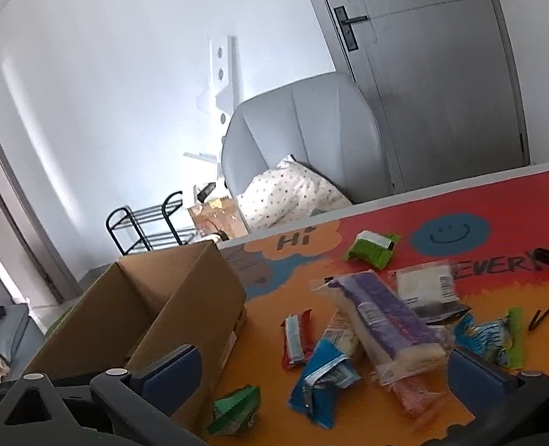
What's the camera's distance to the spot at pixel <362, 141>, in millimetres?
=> It's 1019 mm away.
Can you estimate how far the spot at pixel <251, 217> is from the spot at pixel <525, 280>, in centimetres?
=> That's roughly 84.4 cm.
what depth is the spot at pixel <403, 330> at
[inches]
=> The spot at pixel <403, 330> sits about 10.2 in away.
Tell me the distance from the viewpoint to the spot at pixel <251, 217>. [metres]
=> Somewhere near 1.091 m.
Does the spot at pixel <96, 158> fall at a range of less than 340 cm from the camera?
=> Yes.
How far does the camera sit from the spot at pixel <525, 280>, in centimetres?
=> The depth is 30.5 cm.
